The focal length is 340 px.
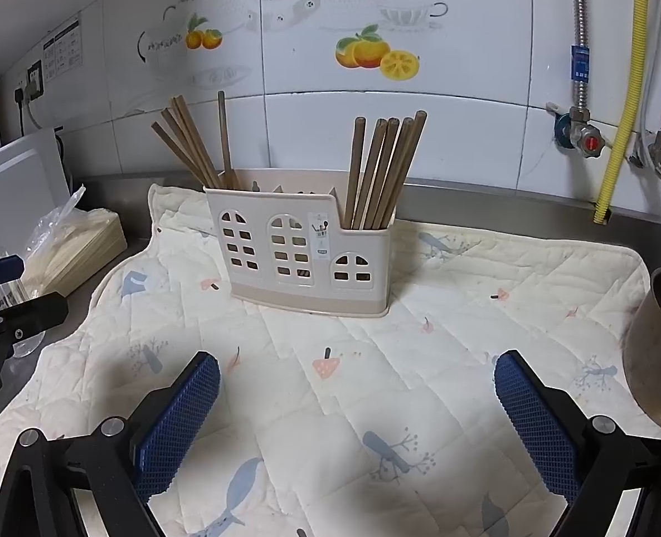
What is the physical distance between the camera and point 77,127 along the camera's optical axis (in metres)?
0.522

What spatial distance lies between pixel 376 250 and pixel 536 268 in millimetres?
220

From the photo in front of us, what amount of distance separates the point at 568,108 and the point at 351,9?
0.282m

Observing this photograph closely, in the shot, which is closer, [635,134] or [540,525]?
[540,525]

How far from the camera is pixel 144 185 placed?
1.672 feet

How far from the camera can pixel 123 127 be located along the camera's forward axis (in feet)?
1.620

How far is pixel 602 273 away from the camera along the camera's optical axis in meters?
0.341

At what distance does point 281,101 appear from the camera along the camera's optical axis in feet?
1.322

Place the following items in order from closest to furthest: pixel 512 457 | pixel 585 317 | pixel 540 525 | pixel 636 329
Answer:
pixel 540 525
pixel 512 457
pixel 636 329
pixel 585 317

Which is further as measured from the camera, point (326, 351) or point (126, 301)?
point (126, 301)

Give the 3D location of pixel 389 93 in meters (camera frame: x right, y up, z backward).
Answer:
(0.067, 0.206, -0.361)

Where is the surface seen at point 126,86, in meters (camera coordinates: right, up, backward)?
(-0.352, 0.302, -0.445)

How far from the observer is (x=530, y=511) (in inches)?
6.69

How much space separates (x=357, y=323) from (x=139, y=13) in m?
0.570

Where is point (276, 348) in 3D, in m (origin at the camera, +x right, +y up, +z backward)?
(-0.055, -0.081, -0.338)

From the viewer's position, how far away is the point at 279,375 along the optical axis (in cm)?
30.9

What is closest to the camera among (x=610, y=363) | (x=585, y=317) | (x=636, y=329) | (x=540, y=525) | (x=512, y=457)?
(x=540, y=525)

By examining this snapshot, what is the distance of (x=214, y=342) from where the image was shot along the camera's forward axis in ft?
1.137

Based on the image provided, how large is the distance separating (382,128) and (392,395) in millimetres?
216

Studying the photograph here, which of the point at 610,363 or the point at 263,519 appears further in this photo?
the point at 610,363

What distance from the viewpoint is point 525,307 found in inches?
14.08

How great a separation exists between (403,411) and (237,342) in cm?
18.2

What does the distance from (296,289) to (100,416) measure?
0.252 m
